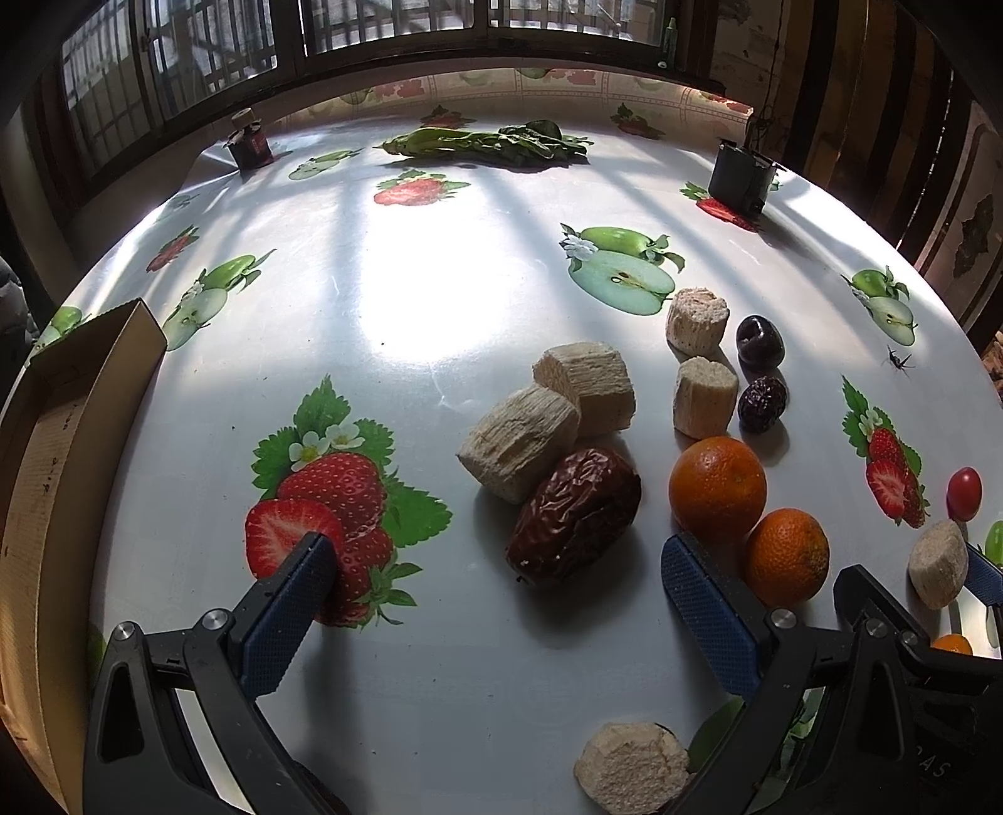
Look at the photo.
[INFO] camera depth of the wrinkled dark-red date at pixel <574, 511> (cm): 9
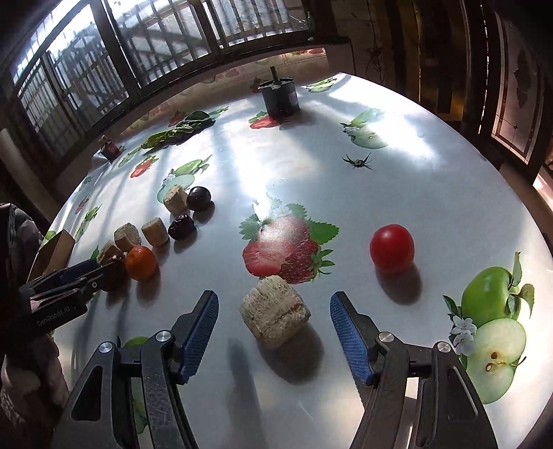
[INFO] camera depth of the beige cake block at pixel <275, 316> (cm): 10
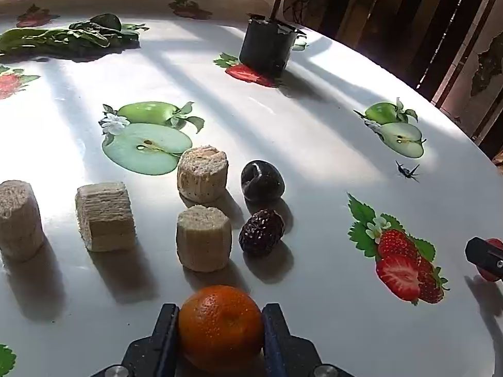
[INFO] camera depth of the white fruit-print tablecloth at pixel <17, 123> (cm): 19
